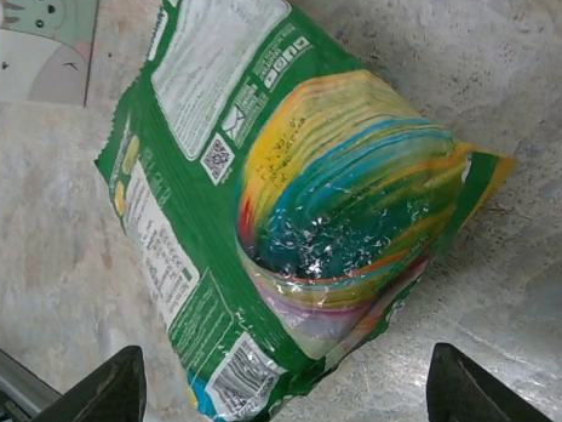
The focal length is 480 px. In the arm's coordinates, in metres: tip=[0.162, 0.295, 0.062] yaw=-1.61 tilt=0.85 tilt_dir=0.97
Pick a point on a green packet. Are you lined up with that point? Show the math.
Green packet: at (274, 210)
Where the gripper would land, going straight down: (366, 338)
Error right in the picture ≈ -0.022 m
Error up in the picture ≈ 0.030 m
Picture right, in the arm's axes = (cos(yaw), sin(yaw)) = (cos(-1.61), sin(-1.61)) = (-0.039, -0.999)
Picture up, in the arm's axes = (-sin(yaw), cos(yaw)) = (0.999, -0.039)
Move = error right * picture right + error up * picture up = -0.022 * (-0.039, -0.999) + 0.030 * (0.999, -0.039) = (0.031, 0.021) m
New position = tip + move = (0.162, 0.295) + (0.031, 0.021) = (0.193, 0.316) m
Length of the move = sqrt(0.031^2 + 0.021^2) = 0.037 m
Lined up (within 0.02 m)? 0.037 >= 0.02, so no
